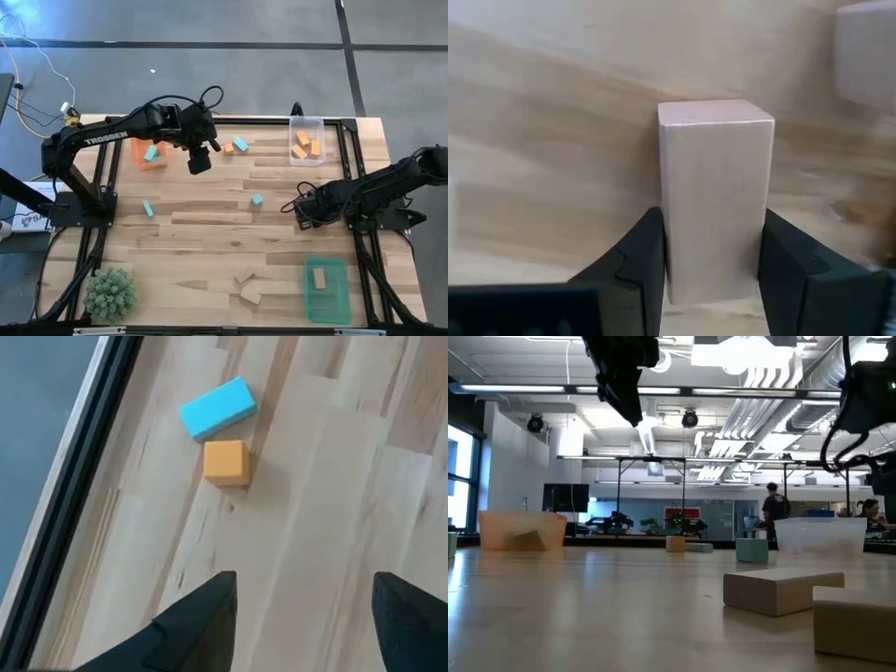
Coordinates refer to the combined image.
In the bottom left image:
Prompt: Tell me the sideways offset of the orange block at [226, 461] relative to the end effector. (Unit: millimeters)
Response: left by 48 mm

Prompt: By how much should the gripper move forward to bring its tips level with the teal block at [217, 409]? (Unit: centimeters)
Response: about 25.7 cm

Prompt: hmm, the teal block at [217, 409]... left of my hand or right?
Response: left

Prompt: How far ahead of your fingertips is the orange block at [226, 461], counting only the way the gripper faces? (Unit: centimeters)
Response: about 21.9 cm

